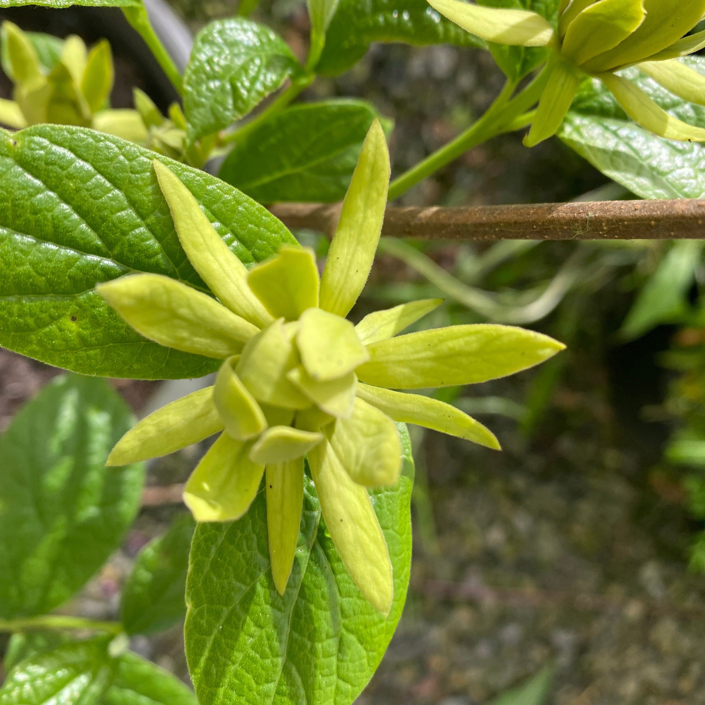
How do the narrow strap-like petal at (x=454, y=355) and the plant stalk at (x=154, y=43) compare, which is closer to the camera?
The narrow strap-like petal

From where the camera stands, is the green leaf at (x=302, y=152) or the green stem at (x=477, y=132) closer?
The green stem

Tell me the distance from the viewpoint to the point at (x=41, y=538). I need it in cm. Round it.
~18 centimetres

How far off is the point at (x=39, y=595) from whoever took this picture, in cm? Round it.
~17 centimetres

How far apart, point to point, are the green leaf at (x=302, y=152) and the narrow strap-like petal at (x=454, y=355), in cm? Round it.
~6 centimetres

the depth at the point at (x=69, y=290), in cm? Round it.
~10 centimetres

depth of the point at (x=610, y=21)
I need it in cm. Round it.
~10 centimetres

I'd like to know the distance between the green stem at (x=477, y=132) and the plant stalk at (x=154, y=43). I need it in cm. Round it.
~5 centimetres

